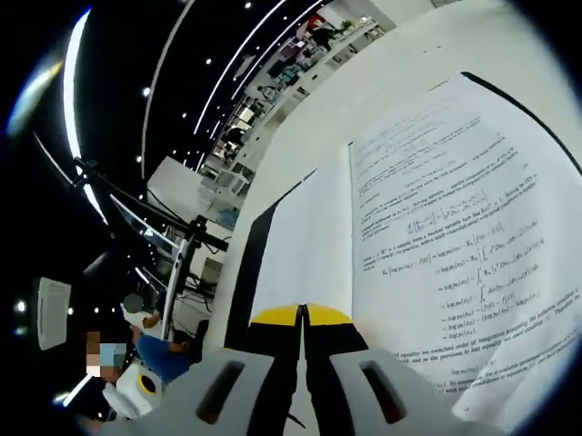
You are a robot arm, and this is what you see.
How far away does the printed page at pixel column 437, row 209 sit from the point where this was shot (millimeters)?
96
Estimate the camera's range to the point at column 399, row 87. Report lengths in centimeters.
20.4
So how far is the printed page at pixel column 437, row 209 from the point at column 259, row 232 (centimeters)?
32.3
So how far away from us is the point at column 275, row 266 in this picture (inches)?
9.8
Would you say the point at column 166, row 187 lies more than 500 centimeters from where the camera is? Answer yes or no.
No.
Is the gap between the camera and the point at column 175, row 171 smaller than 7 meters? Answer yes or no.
Yes.
